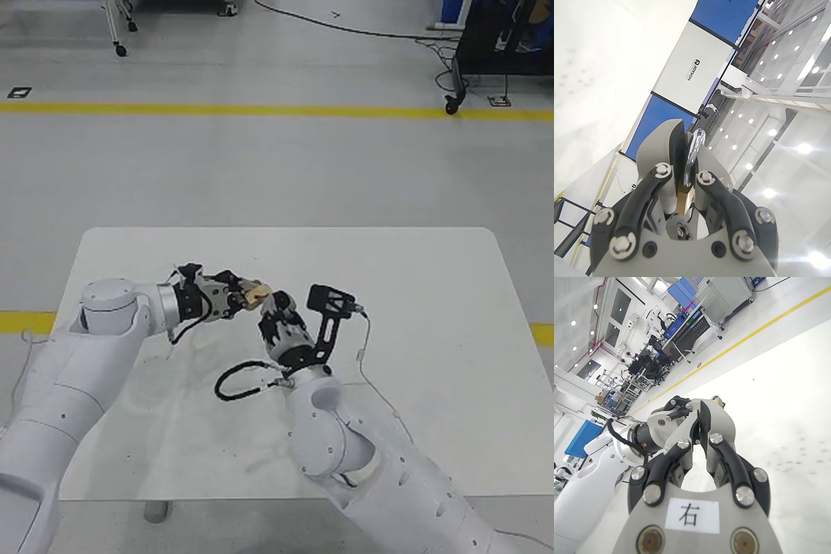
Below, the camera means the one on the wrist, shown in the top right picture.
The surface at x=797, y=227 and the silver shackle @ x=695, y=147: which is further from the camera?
surface at x=797, y=227
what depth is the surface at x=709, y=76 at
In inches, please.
109
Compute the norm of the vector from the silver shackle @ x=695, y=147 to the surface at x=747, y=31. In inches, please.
120
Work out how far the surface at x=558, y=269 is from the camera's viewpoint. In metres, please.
0.37
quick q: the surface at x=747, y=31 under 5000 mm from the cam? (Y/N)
Y
